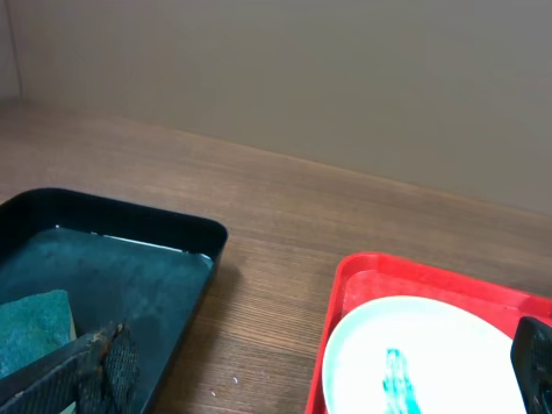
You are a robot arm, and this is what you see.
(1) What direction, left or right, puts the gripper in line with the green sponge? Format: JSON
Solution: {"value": "left"}
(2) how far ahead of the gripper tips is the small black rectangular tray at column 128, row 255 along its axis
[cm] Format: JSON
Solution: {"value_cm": 21.6}
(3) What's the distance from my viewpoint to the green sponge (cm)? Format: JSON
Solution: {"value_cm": 22.5}
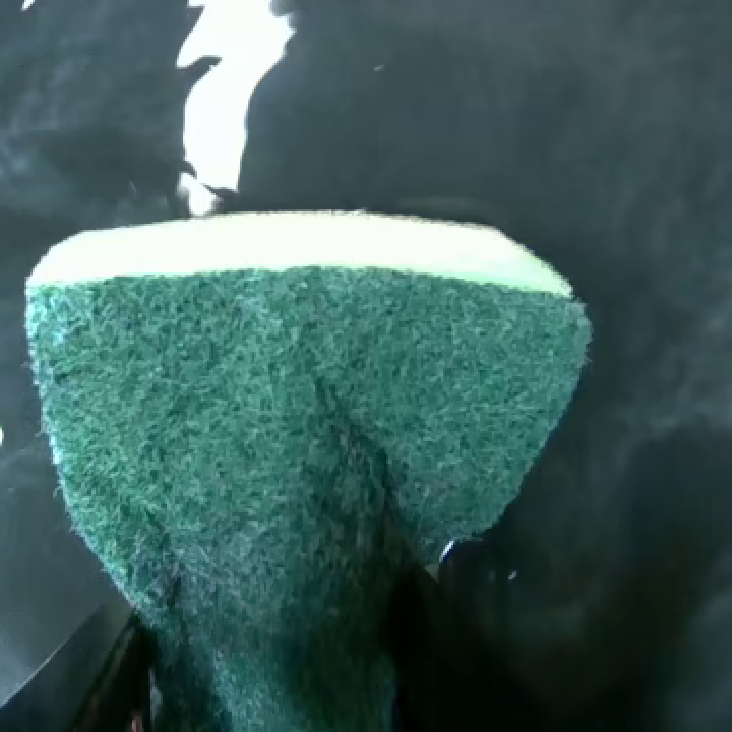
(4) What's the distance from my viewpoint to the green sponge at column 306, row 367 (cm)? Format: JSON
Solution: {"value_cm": 6.6}
